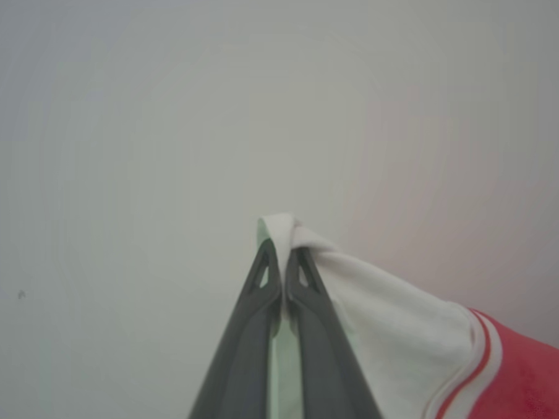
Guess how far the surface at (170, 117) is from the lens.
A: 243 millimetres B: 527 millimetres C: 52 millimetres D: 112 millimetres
A
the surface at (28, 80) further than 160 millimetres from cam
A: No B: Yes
B
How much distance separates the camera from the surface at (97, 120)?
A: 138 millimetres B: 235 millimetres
B
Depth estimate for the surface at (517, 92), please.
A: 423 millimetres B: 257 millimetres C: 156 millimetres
B
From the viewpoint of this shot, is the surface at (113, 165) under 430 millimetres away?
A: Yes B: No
A
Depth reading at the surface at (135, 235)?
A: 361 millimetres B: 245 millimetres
B
